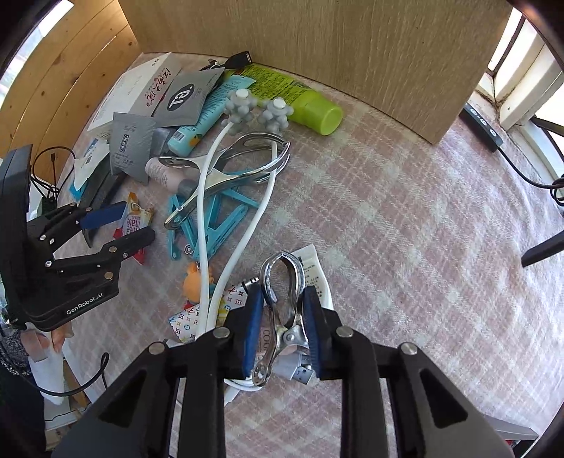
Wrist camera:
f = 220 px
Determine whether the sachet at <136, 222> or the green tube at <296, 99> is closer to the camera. The green tube.
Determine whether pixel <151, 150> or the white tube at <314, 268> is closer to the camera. The white tube at <314, 268>.
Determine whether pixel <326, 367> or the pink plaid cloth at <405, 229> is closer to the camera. Pixel <326, 367>.
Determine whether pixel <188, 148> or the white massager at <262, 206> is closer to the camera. The white massager at <262, 206>.
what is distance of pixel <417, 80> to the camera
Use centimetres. 10.1 cm.
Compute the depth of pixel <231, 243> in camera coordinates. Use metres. 0.163 m.
